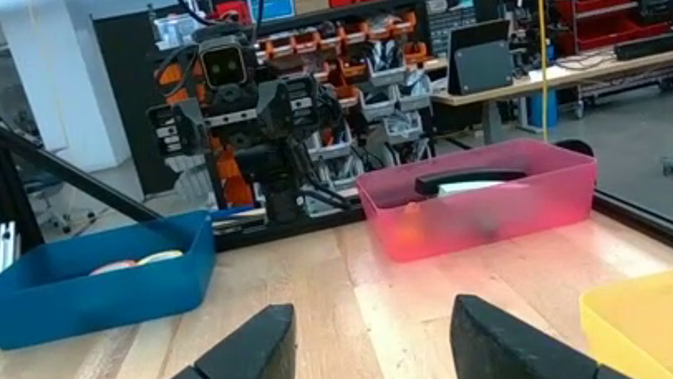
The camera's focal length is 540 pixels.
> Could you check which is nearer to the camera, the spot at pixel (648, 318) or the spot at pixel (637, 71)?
the spot at pixel (648, 318)
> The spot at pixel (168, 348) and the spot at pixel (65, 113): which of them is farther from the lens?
the spot at pixel (65, 113)
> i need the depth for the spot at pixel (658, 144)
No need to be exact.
3.7 meters
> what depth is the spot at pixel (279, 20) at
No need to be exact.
2.2 meters
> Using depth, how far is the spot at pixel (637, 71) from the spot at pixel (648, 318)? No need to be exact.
2.4 meters
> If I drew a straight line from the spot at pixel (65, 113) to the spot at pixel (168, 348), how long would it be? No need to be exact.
5.0 meters
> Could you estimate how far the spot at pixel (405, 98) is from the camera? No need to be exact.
2.3 meters
